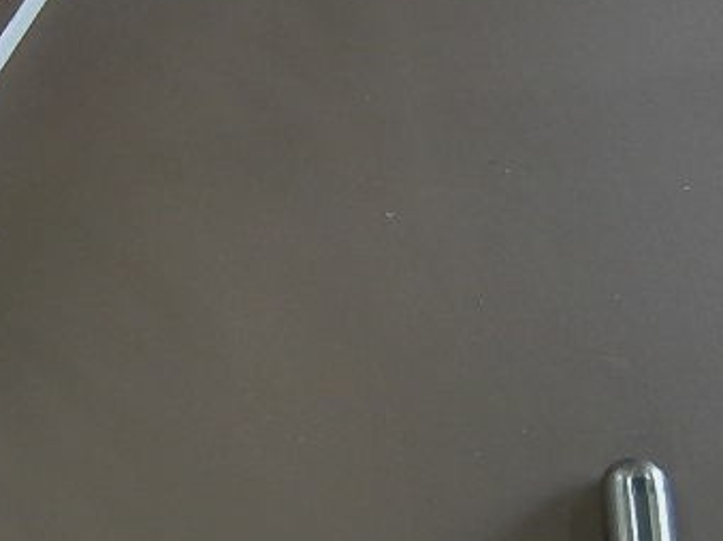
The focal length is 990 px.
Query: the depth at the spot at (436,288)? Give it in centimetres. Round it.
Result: 39 cm.
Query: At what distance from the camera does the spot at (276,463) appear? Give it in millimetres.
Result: 368 mm.
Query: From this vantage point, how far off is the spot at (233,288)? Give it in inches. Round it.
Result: 15 in.
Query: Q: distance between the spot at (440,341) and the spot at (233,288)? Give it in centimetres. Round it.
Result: 8 cm.
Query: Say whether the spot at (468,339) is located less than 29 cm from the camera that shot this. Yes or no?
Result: No.
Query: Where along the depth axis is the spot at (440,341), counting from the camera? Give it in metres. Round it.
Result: 0.39 m.
